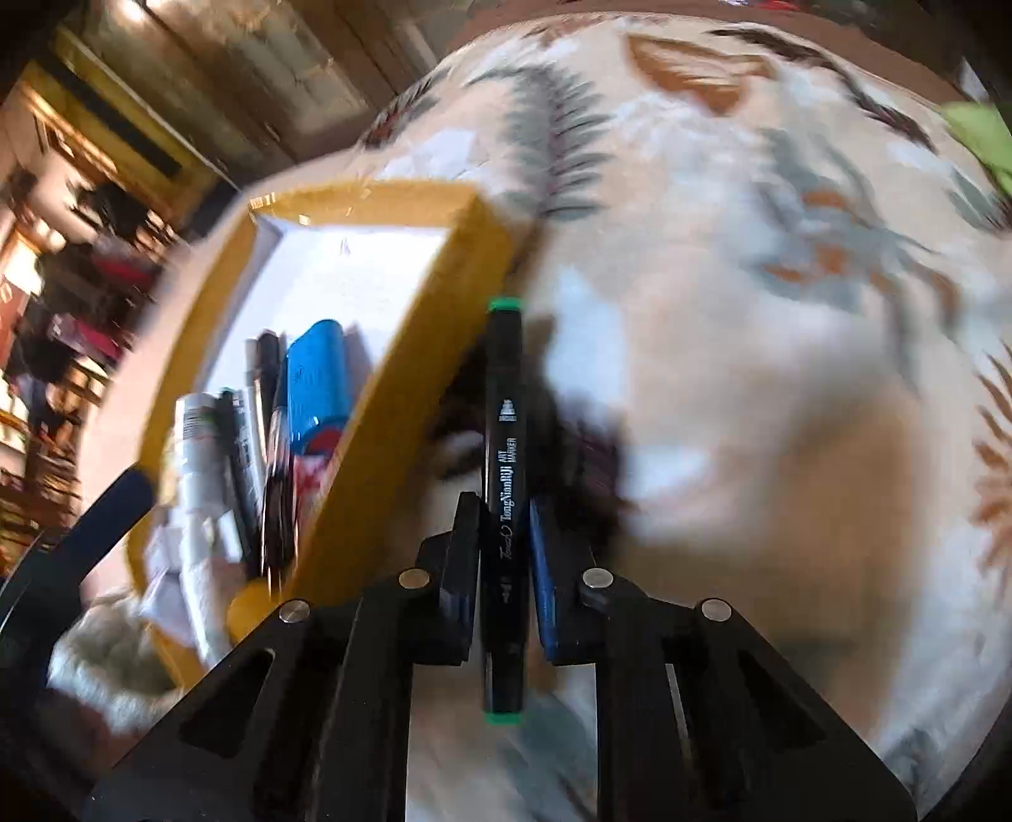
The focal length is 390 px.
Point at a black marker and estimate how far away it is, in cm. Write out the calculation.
Position in the image: (504, 543)
Endpoints: (486, 510), (525, 510)
Span in the image = 525 - 486 = 39 px
Real span ≈ 1.1 cm
Depth = focal length · real span / span in the image = 390 · 1.1 / 39 = 11.0 cm
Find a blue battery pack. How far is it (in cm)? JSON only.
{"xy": [321, 401], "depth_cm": 16.4}
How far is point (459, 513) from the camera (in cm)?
10.7
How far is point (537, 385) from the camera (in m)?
0.15
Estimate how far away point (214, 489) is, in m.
0.19
